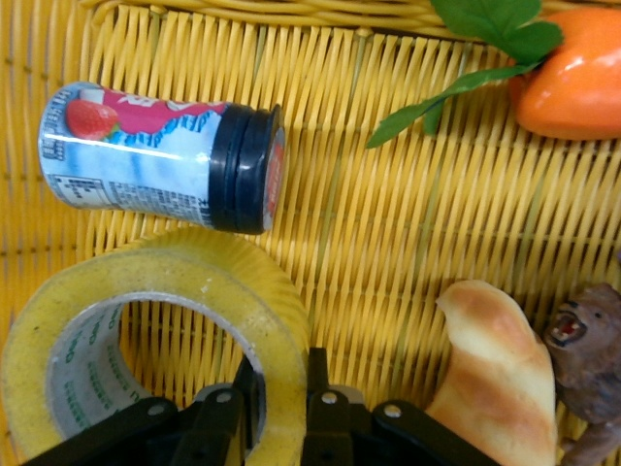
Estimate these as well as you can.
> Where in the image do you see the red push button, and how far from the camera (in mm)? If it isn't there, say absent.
absent
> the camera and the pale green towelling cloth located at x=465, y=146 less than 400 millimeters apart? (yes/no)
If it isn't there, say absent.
absent
